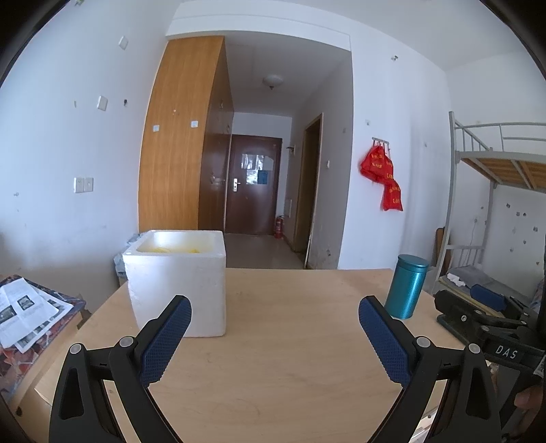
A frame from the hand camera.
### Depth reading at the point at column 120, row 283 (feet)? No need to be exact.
From the lens, the point at column 120, row 283 is about 4 feet away.

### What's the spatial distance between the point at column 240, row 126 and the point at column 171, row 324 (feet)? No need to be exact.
The point at column 240, row 126 and the point at column 171, row 324 are 14 feet apart.

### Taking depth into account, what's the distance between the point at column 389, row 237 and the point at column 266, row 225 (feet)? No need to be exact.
Going straight from the point at column 389, row 237 to the point at column 266, row 225 covers 9 feet.

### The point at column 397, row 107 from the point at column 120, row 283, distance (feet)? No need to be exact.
The vector from the point at column 397, row 107 to the point at column 120, row 283 has a length of 9 feet.

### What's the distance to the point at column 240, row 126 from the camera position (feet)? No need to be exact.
The image puts the point at column 240, row 126 at a depth of 12 feet.

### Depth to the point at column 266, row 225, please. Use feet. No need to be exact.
The point at column 266, row 225 appears at a camera distance of 14 feet.

